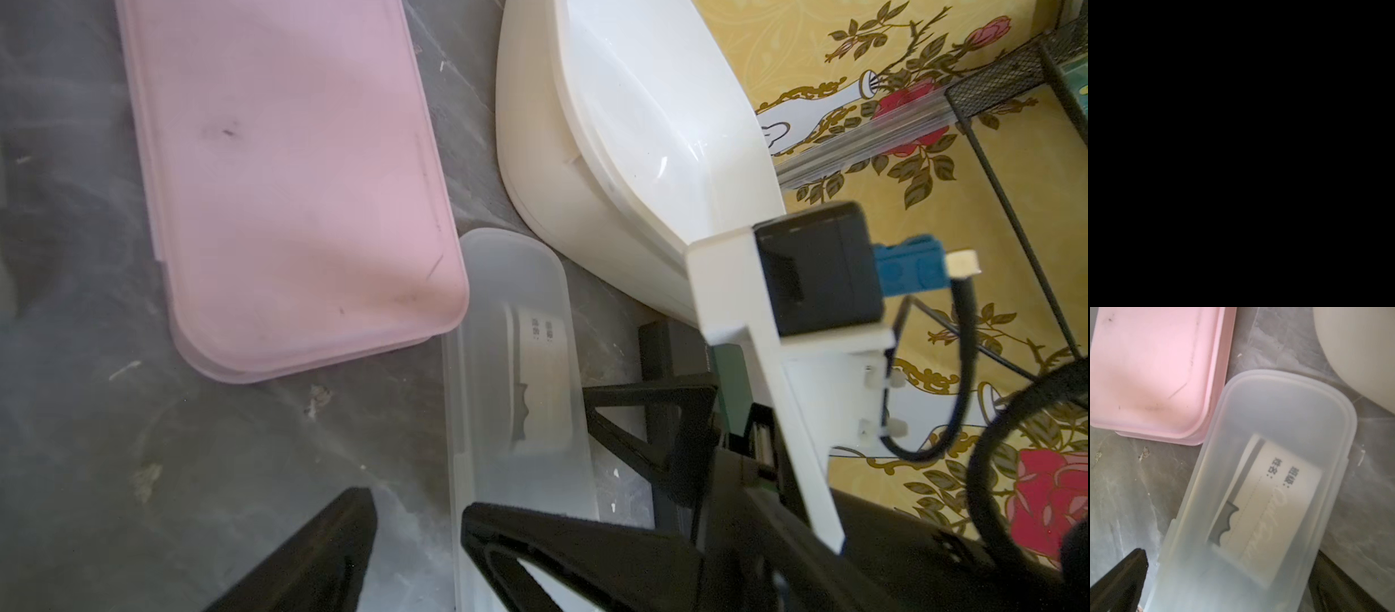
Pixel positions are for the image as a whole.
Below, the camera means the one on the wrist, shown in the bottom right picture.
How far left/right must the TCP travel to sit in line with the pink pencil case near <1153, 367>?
Close to 4.2 centimeters to the left.
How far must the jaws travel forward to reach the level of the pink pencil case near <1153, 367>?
5.3 centimeters in the pointing direction.
